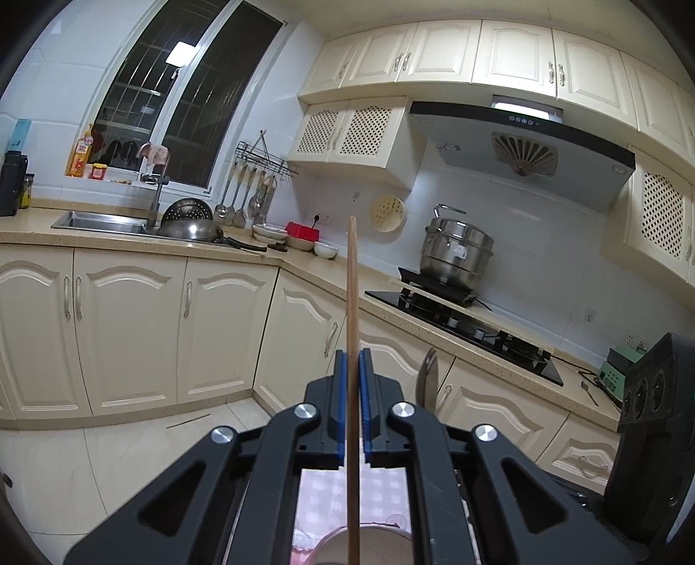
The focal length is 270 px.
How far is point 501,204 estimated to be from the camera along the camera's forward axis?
44.34 inches

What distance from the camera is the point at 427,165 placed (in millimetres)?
1343

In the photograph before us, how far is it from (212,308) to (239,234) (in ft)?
1.969

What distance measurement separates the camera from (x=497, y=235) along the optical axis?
3.768ft

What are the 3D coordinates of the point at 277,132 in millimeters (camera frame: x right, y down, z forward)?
(-458, -991, 1425)

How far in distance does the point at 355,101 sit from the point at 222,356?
59.29 inches

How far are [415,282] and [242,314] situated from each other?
72.9 centimetres

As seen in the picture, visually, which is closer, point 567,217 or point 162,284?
point 162,284

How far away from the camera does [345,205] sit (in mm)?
1661

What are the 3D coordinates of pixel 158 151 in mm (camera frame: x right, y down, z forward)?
(-829, -605, 817)

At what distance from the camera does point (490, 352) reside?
2.354 ft

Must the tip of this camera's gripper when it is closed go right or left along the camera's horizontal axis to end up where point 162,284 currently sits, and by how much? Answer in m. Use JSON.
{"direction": "left", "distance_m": 0.646}

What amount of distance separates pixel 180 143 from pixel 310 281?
1.096 meters

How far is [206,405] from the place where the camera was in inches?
42.46

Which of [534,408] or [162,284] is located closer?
[534,408]

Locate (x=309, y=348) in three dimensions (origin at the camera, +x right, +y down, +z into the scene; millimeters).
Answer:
(-163, 230, 1044)

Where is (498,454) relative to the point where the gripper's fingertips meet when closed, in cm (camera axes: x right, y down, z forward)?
(4.0, 0.9, -7.7)

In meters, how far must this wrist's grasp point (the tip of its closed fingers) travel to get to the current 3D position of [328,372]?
0.908

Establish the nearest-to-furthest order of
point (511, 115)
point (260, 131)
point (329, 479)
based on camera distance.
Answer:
point (329, 479) → point (511, 115) → point (260, 131)

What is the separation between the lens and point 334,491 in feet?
0.799

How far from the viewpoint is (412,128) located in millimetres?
1180

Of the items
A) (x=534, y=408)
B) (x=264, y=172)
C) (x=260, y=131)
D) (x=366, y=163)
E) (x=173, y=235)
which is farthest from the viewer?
(x=264, y=172)

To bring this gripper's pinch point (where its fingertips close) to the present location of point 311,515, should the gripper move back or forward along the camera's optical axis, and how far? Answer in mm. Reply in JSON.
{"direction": "forward", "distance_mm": 72}

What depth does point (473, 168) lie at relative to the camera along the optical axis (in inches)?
46.97

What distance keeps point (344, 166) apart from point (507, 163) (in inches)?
33.41

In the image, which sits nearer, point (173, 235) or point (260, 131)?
point (173, 235)

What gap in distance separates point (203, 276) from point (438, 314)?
2.828 feet
